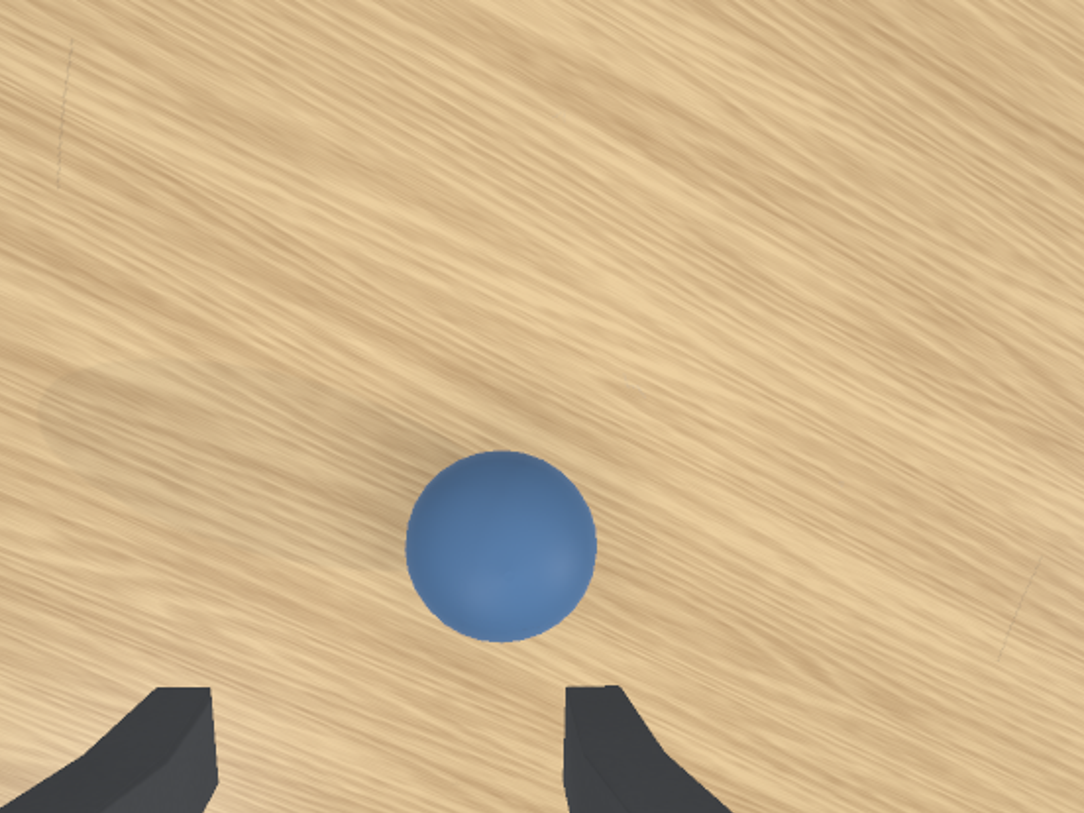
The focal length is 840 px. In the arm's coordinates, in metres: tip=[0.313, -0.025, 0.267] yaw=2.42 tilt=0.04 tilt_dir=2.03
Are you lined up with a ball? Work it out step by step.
Ball: pixel (501, 546)
Going straight down, the gripper lands at: (415, 476)
Error right in the picture ≈ 0.024 m
Error up in the picture ≈ -0.008 m
Picture right, in the arm's axes = (cos(yaw), sin(yaw)) = (cos(2.42), sin(2.42)) = (-0.751, 0.661)
Picture up, in the arm's axes = (-sin(yaw), cos(yaw)) = (-0.661, -0.751)
Move = error right · picture right + error up · picture up = 0.024 · (-0.751, 0.661) + (-0.008) · (-0.661, -0.751) = (-0.013, 0.022) m
Target = tip + move = (0.313, -0.025) + (-0.013, 0.022) = (0.300, -0.003) m
Distance to move = √((-0.013)² + 0.022²) = 0.026 m
Lined up (within 0.02 m)? 0.026 ≥ 0.02, so no
